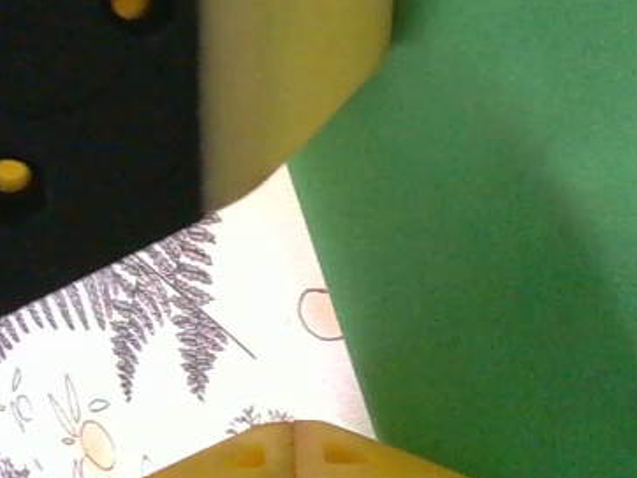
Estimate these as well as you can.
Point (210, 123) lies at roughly 2.2 in from the camera.
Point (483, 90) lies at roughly 3.2 in from the camera.
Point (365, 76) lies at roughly 3.1 in from the camera.
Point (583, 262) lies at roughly 3.2 in from the camera.
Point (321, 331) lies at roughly 4.0 in from the camera.
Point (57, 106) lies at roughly 1.9 in from the camera.
